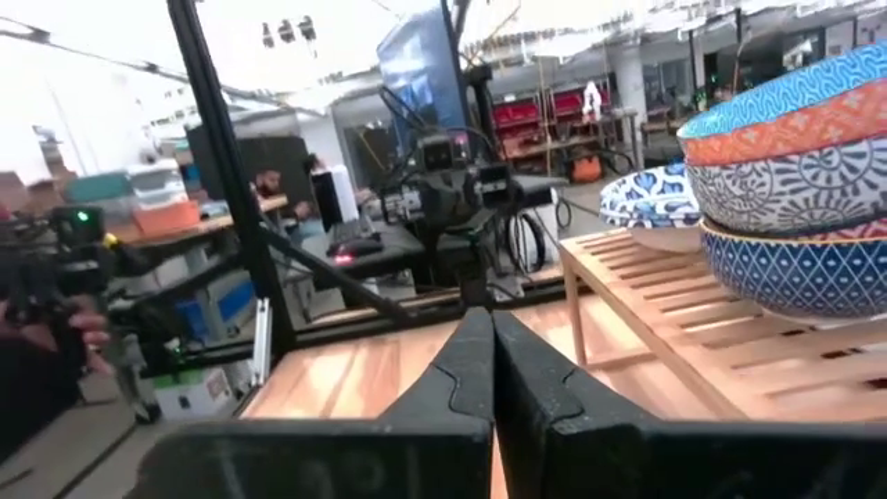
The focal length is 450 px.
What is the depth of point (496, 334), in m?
0.090
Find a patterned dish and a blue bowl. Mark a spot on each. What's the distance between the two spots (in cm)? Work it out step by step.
Patterned dish: pixel (786, 196), depth ≈ 21.7 cm
Blue bowl: pixel (808, 279), depth ≈ 22.5 cm
Gap across the image ≈ 4.5 cm
Depth gap = 22.5 − 21.7 = 0.8 cm
Total distance = √(gap across the image² + depth gap²) = √(4.5² + 0.8²) = 4.6 cm
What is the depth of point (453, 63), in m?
1.060
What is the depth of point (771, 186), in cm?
21.9
